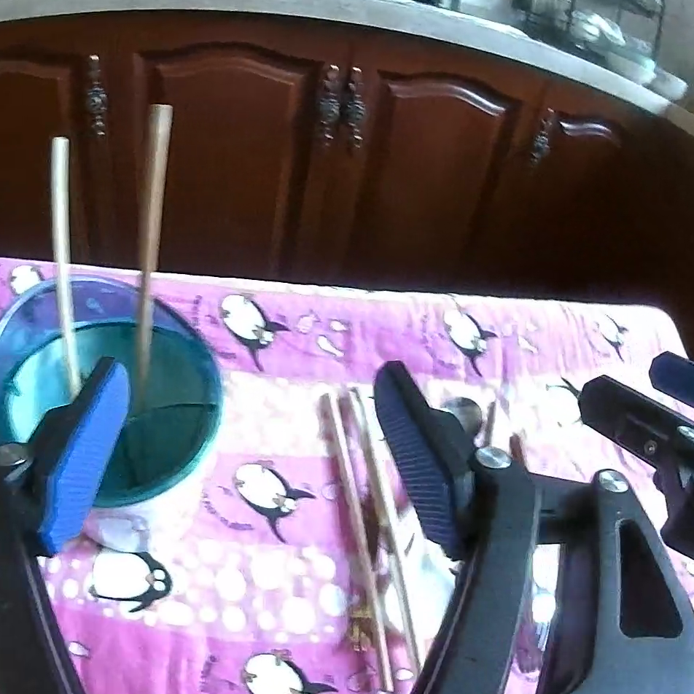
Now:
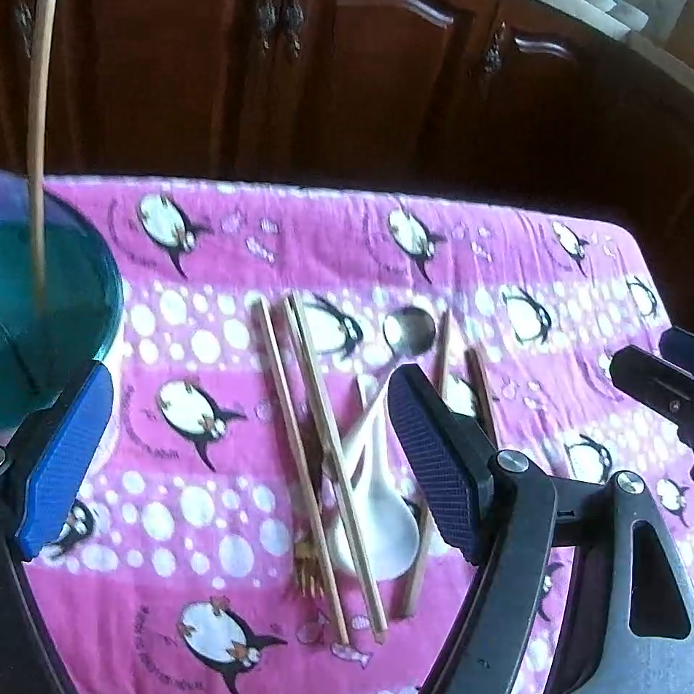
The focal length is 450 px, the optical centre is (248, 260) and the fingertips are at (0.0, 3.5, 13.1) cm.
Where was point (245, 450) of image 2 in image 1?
[311, 525]
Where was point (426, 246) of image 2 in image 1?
[478, 342]
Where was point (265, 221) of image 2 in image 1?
[335, 322]
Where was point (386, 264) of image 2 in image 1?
[441, 360]
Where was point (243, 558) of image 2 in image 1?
[305, 617]
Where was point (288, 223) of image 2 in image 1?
[356, 323]
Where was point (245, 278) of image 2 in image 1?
[315, 373]
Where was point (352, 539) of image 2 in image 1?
[402, 602]
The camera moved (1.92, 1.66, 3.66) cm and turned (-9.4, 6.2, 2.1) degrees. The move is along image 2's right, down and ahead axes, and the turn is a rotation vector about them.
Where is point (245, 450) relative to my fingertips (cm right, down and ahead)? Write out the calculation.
Match in image 1: (311, 525)
Lens distortion: too large to triangulate
Depth by eye ≈ 24.9 cm
Right of the camera ≈ -0.2 cm
Down from the camera ≈ 11.2 cm
Offset = (right, down, depth) - fingertips = (-0.2, 11.2, 24.9) - (0.0, 3.5, 13.1) = (-0.2, 7.7, 11.8) cm
Between the fingers? no
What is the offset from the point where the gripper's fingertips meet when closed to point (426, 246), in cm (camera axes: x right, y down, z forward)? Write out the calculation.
Match in image 1: (478, 342)
Lens distortion: too large to triangulate
Depth by eye ≈ 34.4 cm
Right of the camera ≈ 14.3 cm
Down from the camera ≈ -1.1 cm
Offset = (right, down, depth) - fingertips = (14.3, -1.1, 34.4) - (0.0, 3.5, 13.1) = (14.3, -4.6, 21.3) cm
Between the fingers? no
